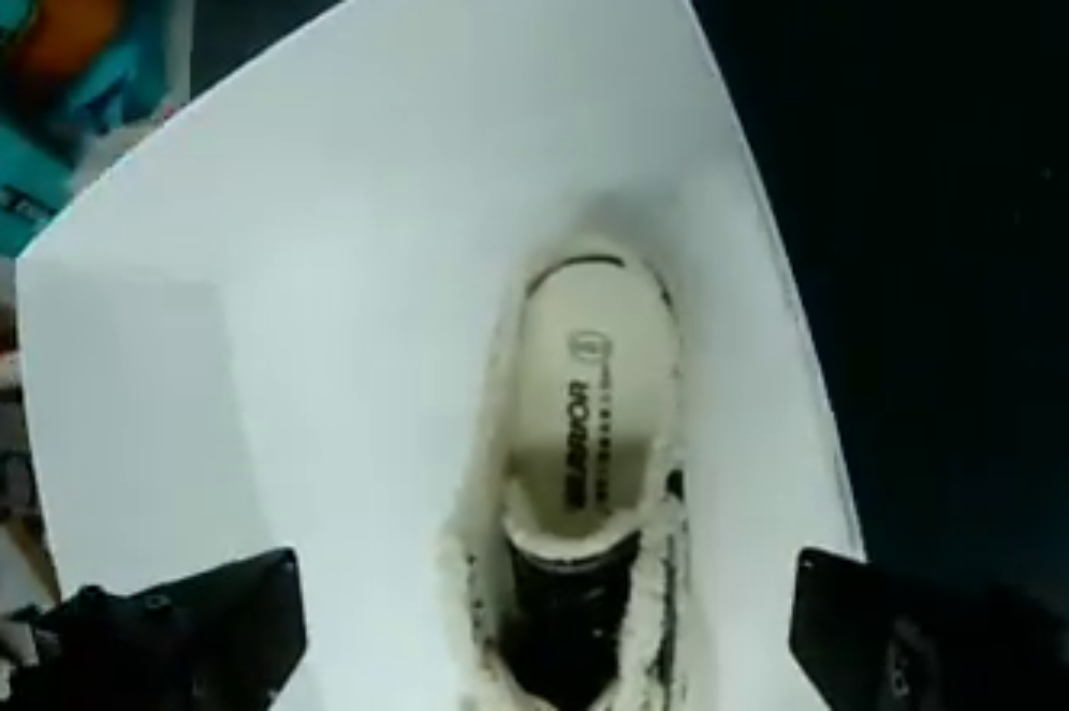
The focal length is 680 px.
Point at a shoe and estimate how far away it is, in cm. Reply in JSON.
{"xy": [565, 551], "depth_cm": 20.6}
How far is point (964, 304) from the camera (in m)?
0.234
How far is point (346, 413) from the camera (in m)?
0.333
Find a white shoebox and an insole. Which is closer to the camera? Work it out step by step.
White shoebox: at (262, 307), depth ≈ 35.6 cm
Insole: at (594, 390), depth ≈ 25.9 cm
Compare the depths: 25.9 < 35.6
Answer: insole
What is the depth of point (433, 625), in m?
0.311
